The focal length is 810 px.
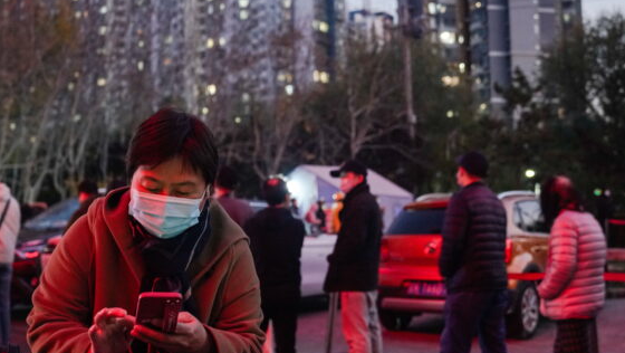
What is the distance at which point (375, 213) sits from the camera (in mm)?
7336

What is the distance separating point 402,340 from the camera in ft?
34.3

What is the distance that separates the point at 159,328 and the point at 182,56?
34.3 meters

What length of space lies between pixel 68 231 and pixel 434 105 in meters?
42.3

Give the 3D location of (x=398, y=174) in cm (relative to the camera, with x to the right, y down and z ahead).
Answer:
(412, -8, 3888)

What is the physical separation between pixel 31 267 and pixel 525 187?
3031 centimetres

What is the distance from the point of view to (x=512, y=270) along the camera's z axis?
402 inches

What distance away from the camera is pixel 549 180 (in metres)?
6.22

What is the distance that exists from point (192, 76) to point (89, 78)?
24.2ft

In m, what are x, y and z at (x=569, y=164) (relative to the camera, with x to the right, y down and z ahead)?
(7.80, -0.35, 24.87)

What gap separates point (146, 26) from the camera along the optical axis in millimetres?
32560

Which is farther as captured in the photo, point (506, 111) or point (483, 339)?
point (506, 111)

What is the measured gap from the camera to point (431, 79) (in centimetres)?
4475

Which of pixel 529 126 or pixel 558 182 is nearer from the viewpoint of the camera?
pixel 558 182

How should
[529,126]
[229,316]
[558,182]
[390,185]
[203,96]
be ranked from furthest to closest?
[203,96]
[529,126]
[390,185]
[558,182]
[229,316]

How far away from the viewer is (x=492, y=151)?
1161 inches

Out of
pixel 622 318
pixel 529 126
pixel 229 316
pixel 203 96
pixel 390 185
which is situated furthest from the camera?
pixel 203 96

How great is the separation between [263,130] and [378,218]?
31.1 metres

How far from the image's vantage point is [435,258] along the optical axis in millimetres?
10084

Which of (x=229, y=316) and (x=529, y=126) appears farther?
(x=529, y=126)

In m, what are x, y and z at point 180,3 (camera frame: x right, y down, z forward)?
(-6.27, -8.17, 38.49)

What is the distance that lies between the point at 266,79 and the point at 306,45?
248cm

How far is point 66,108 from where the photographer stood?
1218 inches
